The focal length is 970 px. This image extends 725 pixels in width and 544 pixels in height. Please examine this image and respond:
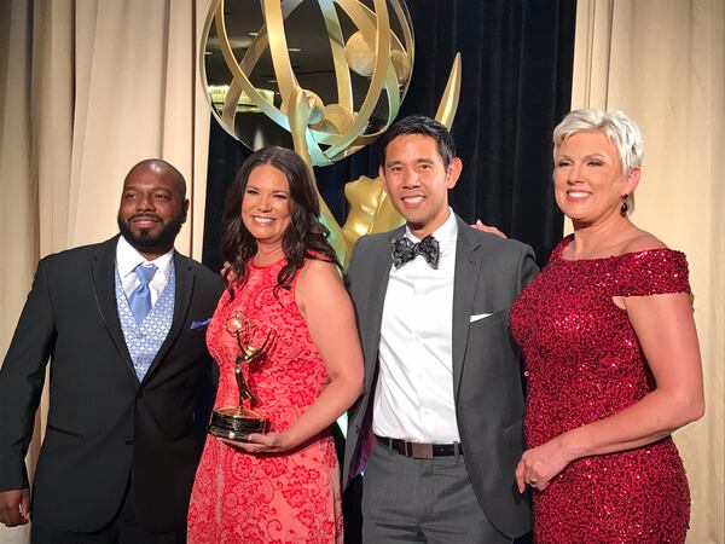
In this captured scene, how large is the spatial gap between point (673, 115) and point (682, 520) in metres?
2.06

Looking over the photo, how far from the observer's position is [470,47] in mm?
4047

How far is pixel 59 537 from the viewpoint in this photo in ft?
8.84

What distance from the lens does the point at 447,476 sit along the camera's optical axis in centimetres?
244

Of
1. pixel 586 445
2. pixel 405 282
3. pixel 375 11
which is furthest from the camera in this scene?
pixel 375 11

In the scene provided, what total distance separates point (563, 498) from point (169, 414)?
1.14 m

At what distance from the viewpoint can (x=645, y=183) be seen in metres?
3.80

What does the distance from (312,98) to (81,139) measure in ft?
3.99

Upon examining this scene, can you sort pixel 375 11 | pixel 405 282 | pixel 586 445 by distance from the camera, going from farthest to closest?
pixel 375 11 → pixel 405 282 → pixel 586 445

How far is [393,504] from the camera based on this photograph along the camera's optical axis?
8.10 feet

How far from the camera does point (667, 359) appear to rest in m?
2.01

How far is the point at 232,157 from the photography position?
444 cm

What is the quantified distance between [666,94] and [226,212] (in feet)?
6.57

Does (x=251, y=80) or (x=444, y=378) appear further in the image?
(x=251, y=80)

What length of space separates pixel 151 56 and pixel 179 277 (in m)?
1.84

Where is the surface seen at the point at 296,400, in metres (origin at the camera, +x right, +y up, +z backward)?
(-0.17, -0.32, -2.44)

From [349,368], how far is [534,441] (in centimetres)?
49

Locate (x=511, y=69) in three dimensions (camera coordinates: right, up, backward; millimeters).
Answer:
(613, 832, -4000)

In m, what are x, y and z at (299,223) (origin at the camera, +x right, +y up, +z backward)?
(-0.17, 0.13, -2.54)

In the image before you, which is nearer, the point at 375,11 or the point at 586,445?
the point at 586,445

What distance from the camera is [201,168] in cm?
429

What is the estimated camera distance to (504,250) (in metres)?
2.54

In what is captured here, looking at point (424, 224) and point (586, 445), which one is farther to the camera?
point (424, 224)
